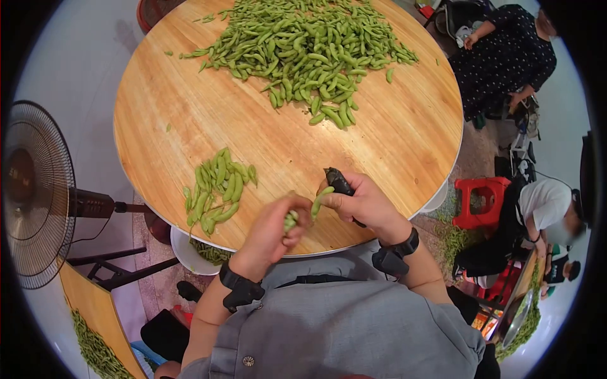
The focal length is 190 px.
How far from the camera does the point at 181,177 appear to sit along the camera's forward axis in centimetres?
33.6

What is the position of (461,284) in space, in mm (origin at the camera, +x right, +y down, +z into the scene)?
(1379, 883, 1048)

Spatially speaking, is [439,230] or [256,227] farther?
[439,230]

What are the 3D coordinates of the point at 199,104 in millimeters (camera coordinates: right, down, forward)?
(-224, -170, 361)

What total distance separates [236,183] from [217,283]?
178 mm

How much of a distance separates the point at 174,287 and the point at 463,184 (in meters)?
2.229

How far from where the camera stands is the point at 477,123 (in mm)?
1286

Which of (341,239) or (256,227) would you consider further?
(341,239)

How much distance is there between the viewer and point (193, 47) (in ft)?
1.258

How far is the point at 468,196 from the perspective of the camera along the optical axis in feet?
3.389

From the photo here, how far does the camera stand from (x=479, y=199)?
118.3 cm

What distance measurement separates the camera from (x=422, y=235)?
110.9 cm

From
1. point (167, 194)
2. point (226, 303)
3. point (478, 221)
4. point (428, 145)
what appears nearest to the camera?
point (226, 303)

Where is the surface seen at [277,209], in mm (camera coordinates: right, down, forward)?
(-32, 38, 262)

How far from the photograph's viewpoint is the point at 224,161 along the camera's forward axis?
0.341 metres

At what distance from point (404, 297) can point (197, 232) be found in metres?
0.357

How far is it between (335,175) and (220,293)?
0.251m

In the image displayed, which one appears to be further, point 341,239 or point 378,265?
point 341,239

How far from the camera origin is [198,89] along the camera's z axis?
1.199 feet

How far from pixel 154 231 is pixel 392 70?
1.327m

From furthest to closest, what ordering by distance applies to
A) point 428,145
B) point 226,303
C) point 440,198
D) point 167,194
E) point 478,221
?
1. point 478,221
2. point 440,198
3. point 428,145
4. point 167,194
5. point 226,303

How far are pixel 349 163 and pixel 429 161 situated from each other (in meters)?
0.209

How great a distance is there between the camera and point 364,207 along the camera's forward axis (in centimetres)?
24.5
